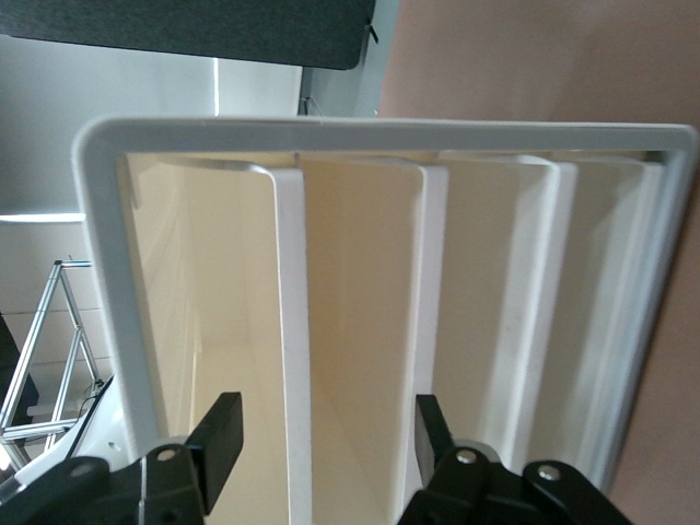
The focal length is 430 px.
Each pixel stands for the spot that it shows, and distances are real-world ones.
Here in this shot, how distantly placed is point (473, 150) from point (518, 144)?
0.024 m

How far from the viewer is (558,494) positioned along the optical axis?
97 millimetres

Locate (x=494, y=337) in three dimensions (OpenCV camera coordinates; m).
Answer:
(0.085, 0.042, 0.255)

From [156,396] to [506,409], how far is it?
19.3cm

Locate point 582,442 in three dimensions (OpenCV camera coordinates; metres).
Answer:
(0.157, 0.120, 0.288)

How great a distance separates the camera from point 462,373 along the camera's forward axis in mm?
264

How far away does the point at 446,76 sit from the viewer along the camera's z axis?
46.0 cm

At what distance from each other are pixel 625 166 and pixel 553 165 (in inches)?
2.30

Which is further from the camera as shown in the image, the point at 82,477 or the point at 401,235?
the point at 401,235

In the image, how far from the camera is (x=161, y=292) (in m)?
0.210

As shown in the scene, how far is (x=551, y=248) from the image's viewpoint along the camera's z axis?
217 millimetres

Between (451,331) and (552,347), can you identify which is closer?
(451,331)

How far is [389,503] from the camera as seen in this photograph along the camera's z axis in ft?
0.910

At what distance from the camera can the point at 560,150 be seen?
0.196 metres

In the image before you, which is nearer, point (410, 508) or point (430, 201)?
point (410, 508)

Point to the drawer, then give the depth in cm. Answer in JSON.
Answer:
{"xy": [291, 361], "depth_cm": 19.3}

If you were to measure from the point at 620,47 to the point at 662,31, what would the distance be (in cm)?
2.5

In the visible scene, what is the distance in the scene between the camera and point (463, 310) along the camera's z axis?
253 millimetres
